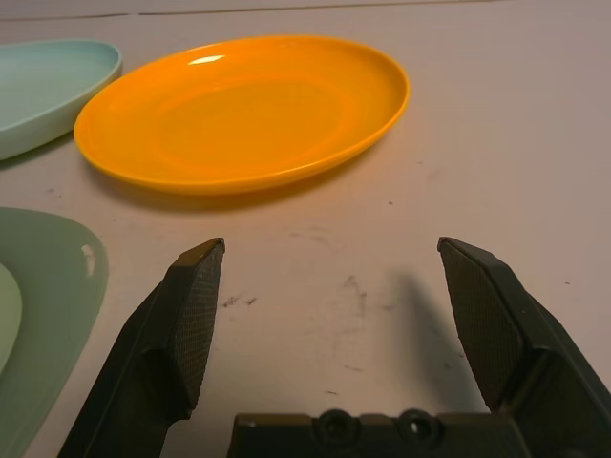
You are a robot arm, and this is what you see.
How far is pixel (71, 278) to pixel (381, 156) in centimetres? Answer in a sentence.
=> The distance separating pixel (71, 278) and pixel (381, 156) is roughly 16.4 centimetres.
How far is pixel (564, 24) to pixel (422, 42) in centimetres? Answer in a sentence.
=> The distance separating pixel (564, 24) and pixel (422, 42) is roughly 12.3 centimetres.
How far is pixel (451, 100) to pixel (554, 91) in centimetres? Answer in a sentence.
=> The distance separating pixel (451, 100) and pixel (554, 91) is roughly 6.7 centimetres.
In terms of depth, which comes first from the camera: pixel (451, 100) or pixel (332, 157)? Answer in a sentence.
=> Between pixel (451, 100) and pixel (332, 157), the one that comes first in depth is pixel (332, 157).
